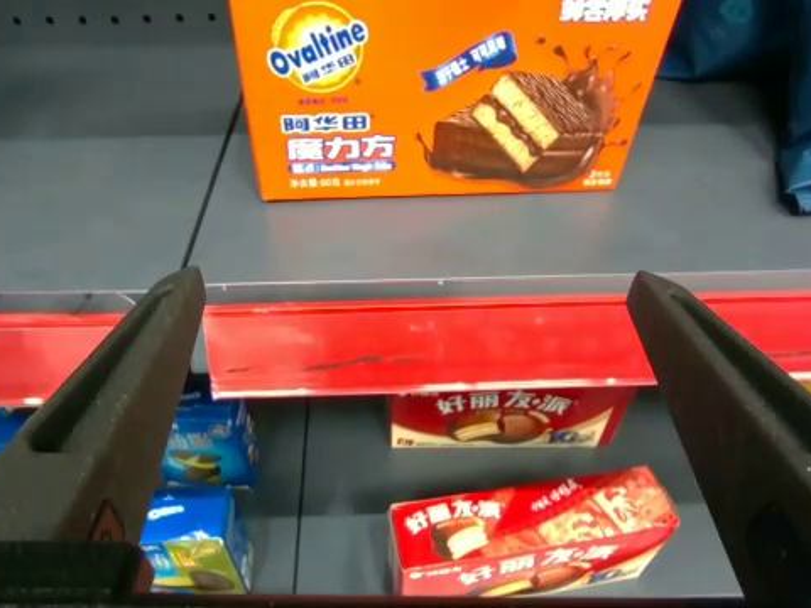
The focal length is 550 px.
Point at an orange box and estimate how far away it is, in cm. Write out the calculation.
Pixel: (451, 93)
Endpoints: (244, 101), (646, 101)
Size in pixels = 646 - 244 = 402 px
True size: about 16.8 cm
Depth = focal length * true size / size in pixels = 550 * 16.8 / 402 = 23.0 cm
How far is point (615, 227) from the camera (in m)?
0.24
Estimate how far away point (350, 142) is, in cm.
23.8
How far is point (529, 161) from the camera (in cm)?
24.9
